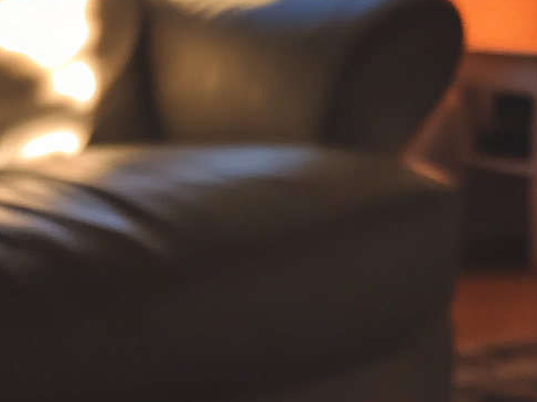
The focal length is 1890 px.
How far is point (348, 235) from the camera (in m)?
3.019
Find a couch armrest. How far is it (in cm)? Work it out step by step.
Location: (296, 54)
Edges: (151, 42), (454, 67)
Size in pixels = sqrt((454 - 151)^2 + (67 - 42)^2) = 304 px
Actual size: about 53.9 cm
Depth = focal length * actual size / size in pixels = 1890 * 53.9 / 304 = 335.1 cm
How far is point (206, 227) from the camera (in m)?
2.858
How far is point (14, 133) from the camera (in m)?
3.263
